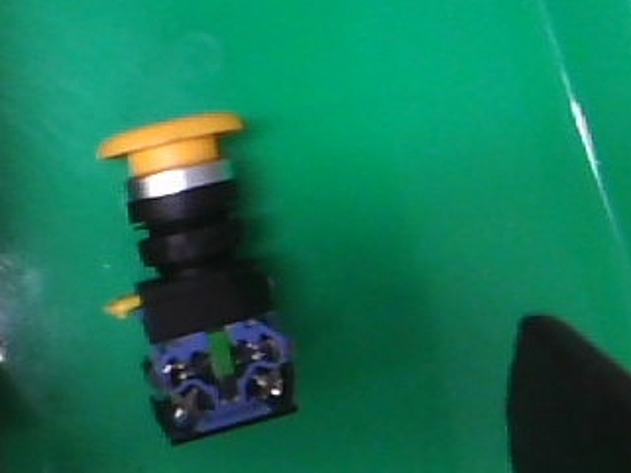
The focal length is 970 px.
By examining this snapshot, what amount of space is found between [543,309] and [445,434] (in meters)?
0.05

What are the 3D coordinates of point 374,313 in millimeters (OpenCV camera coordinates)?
(17, 22, 281)

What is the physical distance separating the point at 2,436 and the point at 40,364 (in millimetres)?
20

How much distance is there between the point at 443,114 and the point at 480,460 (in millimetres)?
99

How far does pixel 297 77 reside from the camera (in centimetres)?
28.3

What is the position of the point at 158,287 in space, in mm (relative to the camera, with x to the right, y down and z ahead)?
(-38, 12, 237)

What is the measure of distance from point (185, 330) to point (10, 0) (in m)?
0.11

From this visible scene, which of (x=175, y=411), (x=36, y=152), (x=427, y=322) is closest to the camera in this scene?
(x=175, y=411)

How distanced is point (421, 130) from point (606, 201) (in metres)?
0.06

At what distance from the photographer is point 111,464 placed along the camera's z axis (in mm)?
262

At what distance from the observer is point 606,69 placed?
28.4 cm

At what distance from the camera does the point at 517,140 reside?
0.29 m

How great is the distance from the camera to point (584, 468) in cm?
9.6

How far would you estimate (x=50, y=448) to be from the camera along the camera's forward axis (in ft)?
0.85

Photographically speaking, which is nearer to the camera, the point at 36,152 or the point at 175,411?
the point at 175,411

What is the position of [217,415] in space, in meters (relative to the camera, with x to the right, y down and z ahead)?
(-0.024, 0.043, 0.238)

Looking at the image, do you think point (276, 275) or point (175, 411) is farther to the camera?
point (276, 275)

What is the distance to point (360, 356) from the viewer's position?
279mm

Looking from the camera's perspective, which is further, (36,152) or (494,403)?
(494,403)

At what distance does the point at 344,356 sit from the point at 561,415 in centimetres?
17.8

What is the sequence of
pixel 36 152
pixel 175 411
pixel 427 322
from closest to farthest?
pixel 175 411, pixel 36 152, pixel 427 322

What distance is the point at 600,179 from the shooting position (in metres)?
0.30

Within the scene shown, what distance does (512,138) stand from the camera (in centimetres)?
29.5
